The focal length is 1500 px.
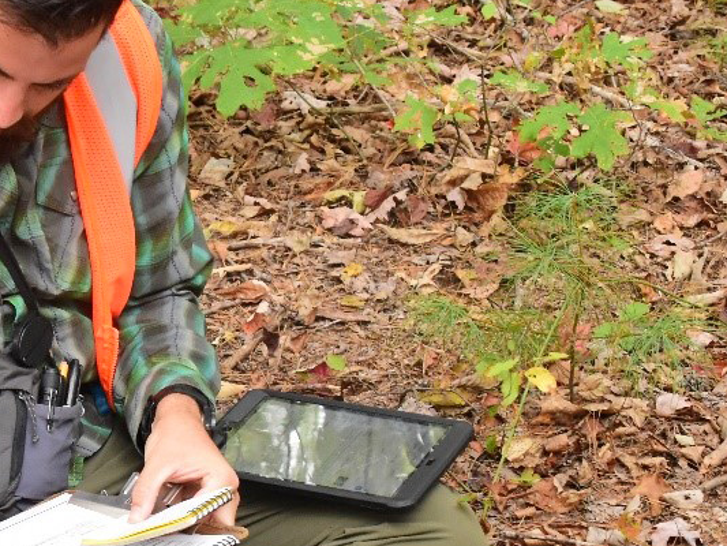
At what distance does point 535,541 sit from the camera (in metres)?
3.80

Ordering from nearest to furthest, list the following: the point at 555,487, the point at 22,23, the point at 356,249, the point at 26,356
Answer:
the point at 22,23 < the point at 26,356 < the point at 555,487 < the point at 356,249

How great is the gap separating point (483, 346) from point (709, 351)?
0.63 metres

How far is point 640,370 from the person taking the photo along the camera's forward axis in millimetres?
4309

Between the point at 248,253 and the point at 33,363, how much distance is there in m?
1.87

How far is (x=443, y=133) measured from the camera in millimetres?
5443

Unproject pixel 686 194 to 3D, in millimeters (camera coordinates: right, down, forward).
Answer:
(1042, -249, 5132)

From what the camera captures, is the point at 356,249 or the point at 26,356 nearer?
the point at 26,356

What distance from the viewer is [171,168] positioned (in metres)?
3.42

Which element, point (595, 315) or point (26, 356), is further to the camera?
point (595, 315)

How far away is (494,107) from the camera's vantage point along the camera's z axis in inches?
218

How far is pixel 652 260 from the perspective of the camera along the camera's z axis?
481 cm

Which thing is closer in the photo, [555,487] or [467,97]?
[555,487]

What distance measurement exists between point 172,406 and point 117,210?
44 centimetres

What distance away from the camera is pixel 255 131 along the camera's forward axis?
551 cm

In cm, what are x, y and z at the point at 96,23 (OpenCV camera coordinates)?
(-48, -45, 270)

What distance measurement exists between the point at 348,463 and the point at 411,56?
8.04 ft

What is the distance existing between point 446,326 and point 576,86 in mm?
1420

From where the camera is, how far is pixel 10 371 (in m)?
3.07

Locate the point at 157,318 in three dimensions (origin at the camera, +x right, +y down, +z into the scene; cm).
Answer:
(-47, 10, 343)

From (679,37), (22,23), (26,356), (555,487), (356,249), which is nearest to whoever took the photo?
(22,23)

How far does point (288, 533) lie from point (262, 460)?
0.18 meters

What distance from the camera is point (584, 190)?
501 cm
